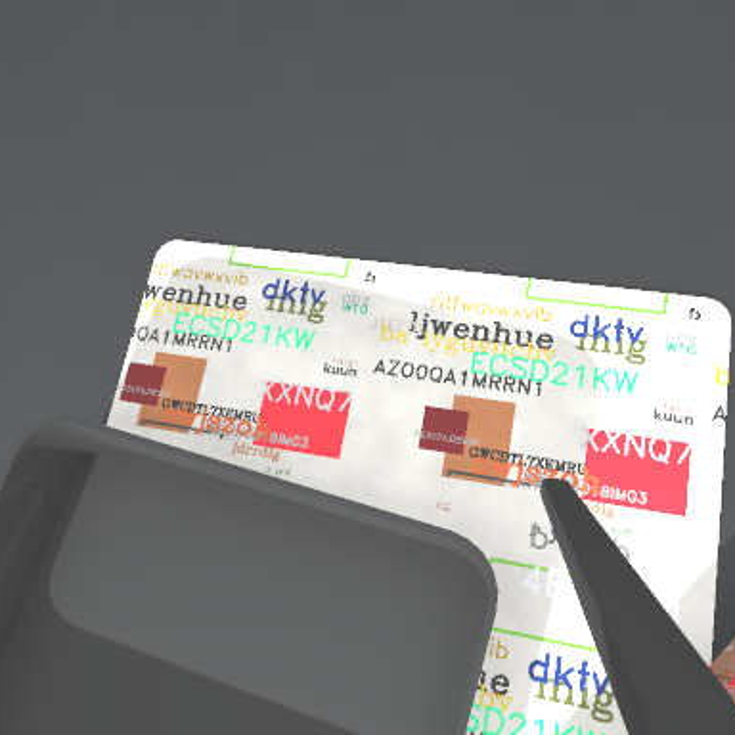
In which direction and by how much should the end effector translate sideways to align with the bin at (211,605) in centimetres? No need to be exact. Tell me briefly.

Should be 7 cm left.

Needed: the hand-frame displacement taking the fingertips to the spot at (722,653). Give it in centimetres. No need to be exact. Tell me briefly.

Roughly 20 cm right, 22 cm down and 17 cm forward.

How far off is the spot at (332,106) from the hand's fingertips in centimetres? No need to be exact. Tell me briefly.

approx 44 cm

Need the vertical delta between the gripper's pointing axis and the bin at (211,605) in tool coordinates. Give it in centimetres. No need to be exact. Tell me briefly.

Should be 23 cm down.

